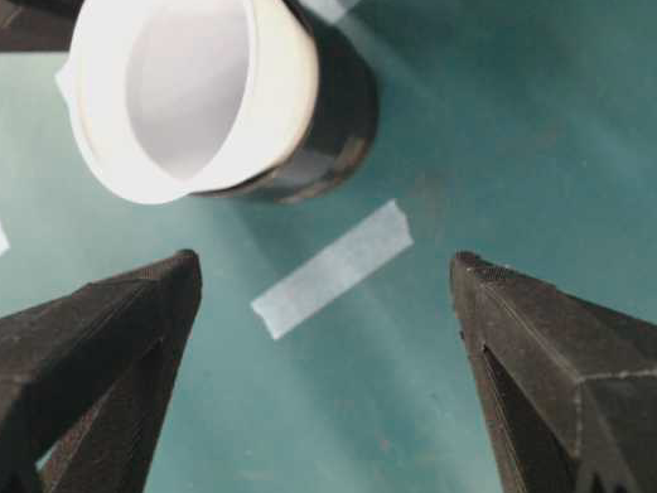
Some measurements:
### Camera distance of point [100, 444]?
about 12.1 cm

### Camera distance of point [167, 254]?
about 34.9 cm

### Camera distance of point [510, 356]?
about 11.7 cm

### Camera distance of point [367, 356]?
about 31.8 cm

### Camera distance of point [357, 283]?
about 32.0 cm

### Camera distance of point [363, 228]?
about 31.9 cm

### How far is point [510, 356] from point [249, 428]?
about 23.2 cm

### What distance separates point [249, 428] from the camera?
about 33.4 cm

